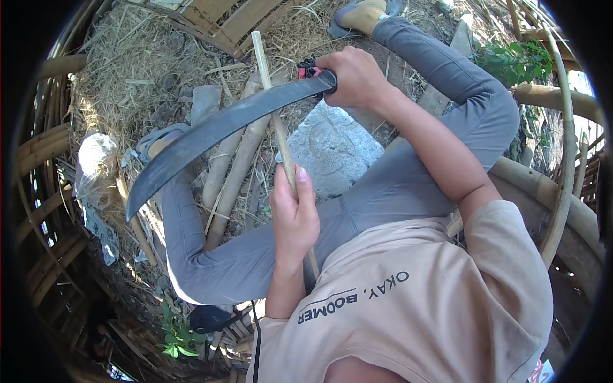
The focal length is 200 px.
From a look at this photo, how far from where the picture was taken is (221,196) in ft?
1.799

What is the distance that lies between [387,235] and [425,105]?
42.9cm

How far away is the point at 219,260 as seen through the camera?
383 millimetres

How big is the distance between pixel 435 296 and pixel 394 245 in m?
0.132

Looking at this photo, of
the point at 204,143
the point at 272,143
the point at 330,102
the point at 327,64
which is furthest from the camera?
the point at 272,143

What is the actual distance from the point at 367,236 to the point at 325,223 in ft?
0.291

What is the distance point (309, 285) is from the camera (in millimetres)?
390

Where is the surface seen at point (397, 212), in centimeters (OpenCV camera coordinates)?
(15.5, 2.7, 33.4)

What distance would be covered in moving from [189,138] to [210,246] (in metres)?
0.543

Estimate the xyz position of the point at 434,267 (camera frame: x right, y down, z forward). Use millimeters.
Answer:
(142, 81, 184)

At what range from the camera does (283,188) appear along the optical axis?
0.804 ft

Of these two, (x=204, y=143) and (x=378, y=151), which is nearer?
(x=204, y=143)

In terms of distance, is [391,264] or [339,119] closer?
[391,264]

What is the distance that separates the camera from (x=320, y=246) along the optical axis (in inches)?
14.64

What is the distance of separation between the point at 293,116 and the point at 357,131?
18.7 centimetres

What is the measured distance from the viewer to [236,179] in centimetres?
52.4

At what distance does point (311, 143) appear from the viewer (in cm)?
43.8

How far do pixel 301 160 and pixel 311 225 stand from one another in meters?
0.241

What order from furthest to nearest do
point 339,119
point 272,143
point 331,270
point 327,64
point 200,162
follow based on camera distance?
point 200,162 → point 272,143 → point 339,119 → point 331,270 → point 327,64

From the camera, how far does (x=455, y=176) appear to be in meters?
0.237

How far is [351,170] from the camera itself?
1.502 ft

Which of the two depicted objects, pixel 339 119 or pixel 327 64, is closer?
pixel 327 64

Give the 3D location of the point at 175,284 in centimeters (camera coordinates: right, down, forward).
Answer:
(-34.5, 22.0, 37.0)
